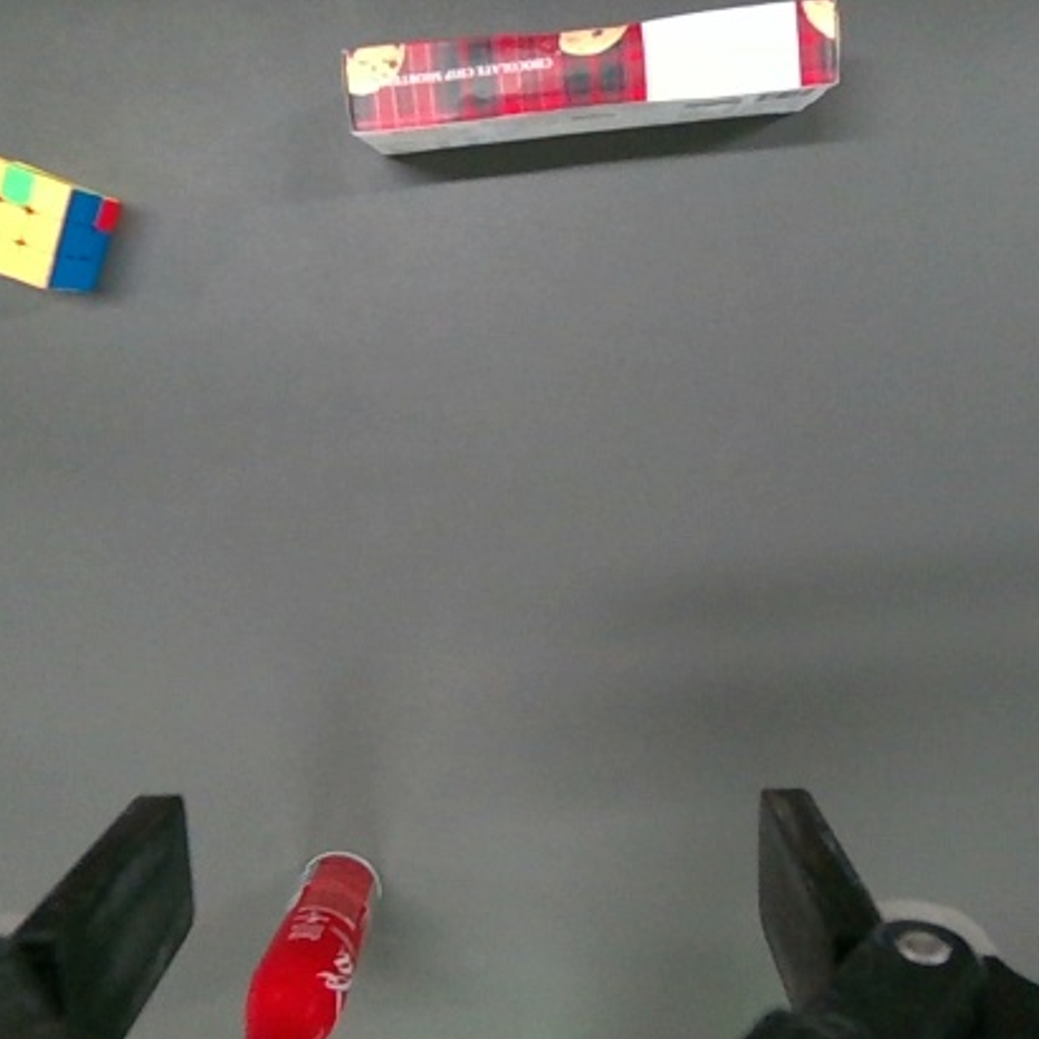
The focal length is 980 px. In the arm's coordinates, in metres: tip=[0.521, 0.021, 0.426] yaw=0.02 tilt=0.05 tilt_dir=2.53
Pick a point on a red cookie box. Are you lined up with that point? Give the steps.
Red cookie box: pixel (595, 74)
Where the gripper would land: (542, 472)
Offset right in the picture ≈ 0.030 m
Offset up in the picture ≈ 0.200 m
Picture right, in the arm's axes = (cos(yaw), sin(yaw)) = (cos(0.02), sin(0.02)) = (1.000, 0.020)
Picture up, in the arm's axes = (-sin(yaw), cos(yaw)) = (-0.020, 1.000)
Move = offset right · picture right + offset up · picture up = 0.030 · (1.000, 0.020) + 0.200 · (-0.020, 1.000) = (0.026, 0.201) m
Target = tip + move = (0.521, 0.021) + (0.026, 0.201) = (0.547, 0.222) m
Length of the move = √(0.026² + 0.201²) = 0.203 m
Lined up (within 0.02 m)? 0.203 ≥ 0.02, so no
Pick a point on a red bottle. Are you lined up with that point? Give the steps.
Red bottle: pixel (309, 974)
Where the gripper would land: (542, 472)
Offset right in the picture ≈ -0.115 m
Offset up in the picture ≈ -0.235 m
Picture right, in the arm's axes = (cos(yaw), sin(yaw)) = (cos(0.02), sin(0.02)) = (1.000, 0.020)
Picture up, in the arm's axes = (-sin(yaw), cos(yaw)) = (-0.020, 1.000)
Move = offset right · picture right + offset up · picture up = -0.115 · (1.000, 0.020) + (-0.235) · (-0.020, 1.000) = (-0.110, -0.237) m
Target = tip + move = (0.521, 0.021) + (-0.110, -0.237) = (0.411, -0.216) m
Length of the move = √((-0.110)² + (-0.237)²) = 0.261 m
Lined up (within 0.02 m)? 0.261 ≥ 0.02, so no
